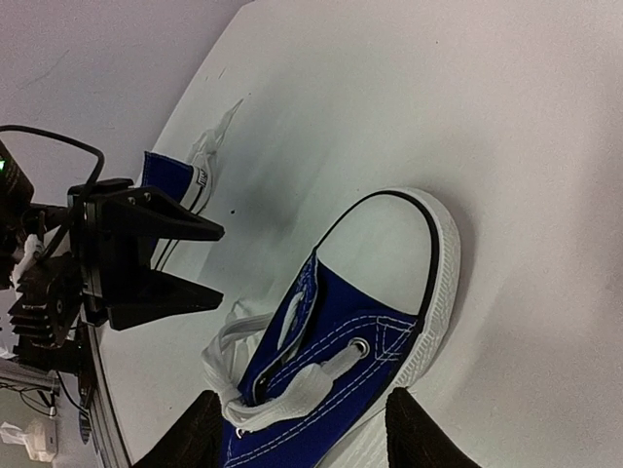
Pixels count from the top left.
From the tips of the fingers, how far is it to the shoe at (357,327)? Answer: 4.7 cm.
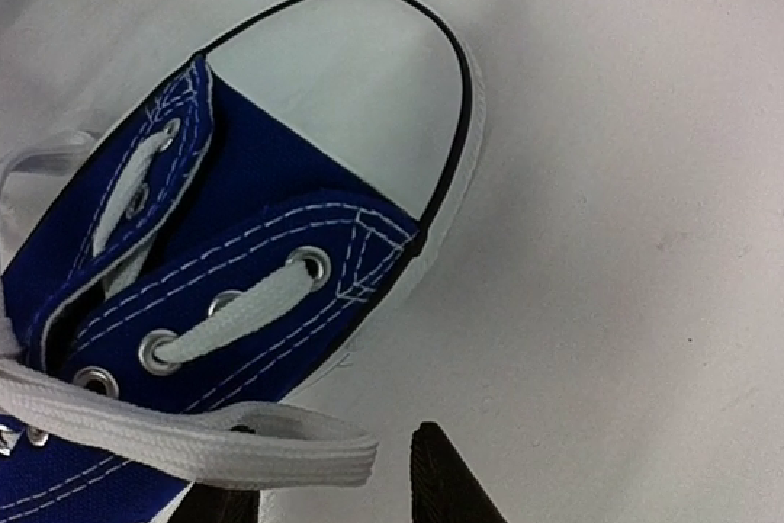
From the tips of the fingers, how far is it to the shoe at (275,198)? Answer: 5.3 cm.
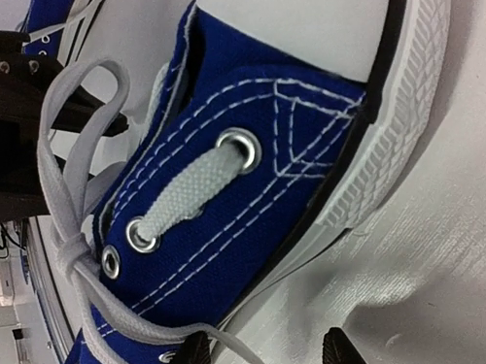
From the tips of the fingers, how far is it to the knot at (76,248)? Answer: 6.6 cm.
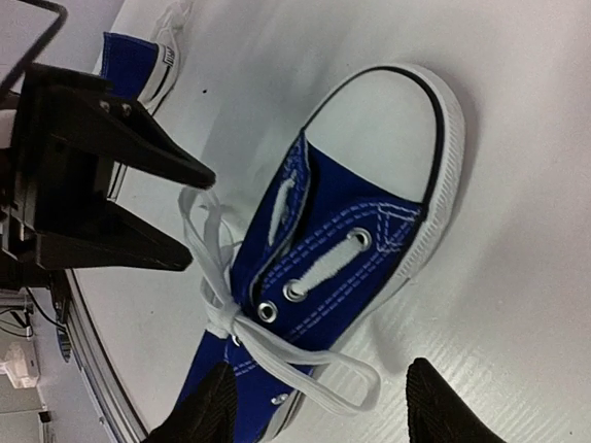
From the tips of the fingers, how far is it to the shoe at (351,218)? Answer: 6.0 cm.
